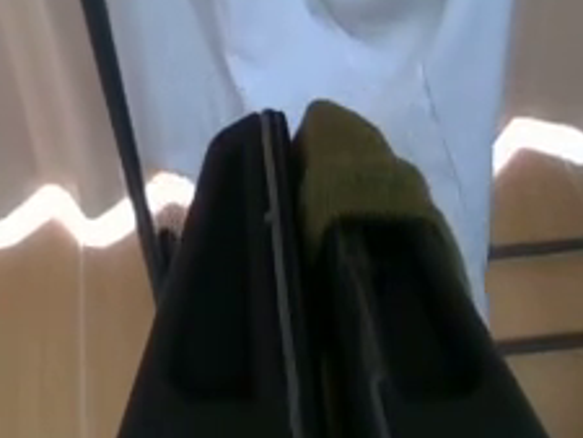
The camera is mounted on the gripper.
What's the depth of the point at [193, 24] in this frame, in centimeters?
Around 88.1 cm.
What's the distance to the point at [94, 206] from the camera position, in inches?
Around 52.1 in.
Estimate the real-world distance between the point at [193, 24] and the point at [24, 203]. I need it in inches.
Around 22.9 in.
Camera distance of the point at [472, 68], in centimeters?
Around 61.3 cm.
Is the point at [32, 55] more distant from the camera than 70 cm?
Yes.
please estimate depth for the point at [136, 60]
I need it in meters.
Around 1.007 m.
